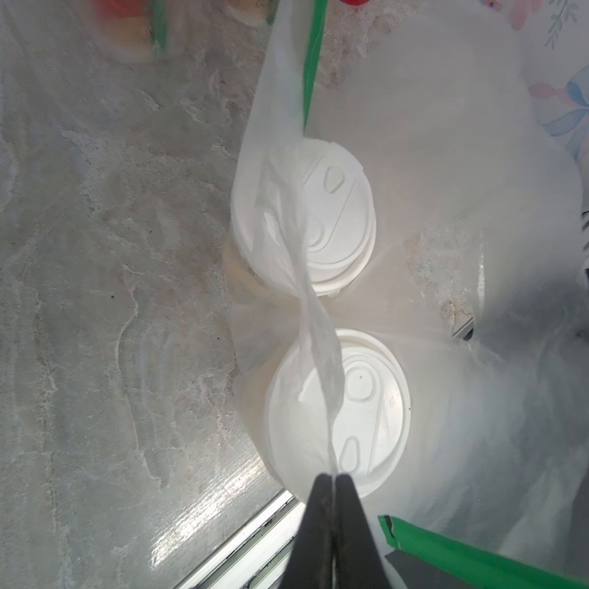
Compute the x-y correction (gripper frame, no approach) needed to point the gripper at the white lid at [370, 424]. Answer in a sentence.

To center the white lid at [370, 424] on the tool axis, the gripper moves 17mm right and 49mm down.

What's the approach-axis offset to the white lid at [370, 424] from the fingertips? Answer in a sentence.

The approach-axis offset between the TCP and the white lid at [370, 424] is 69mm.

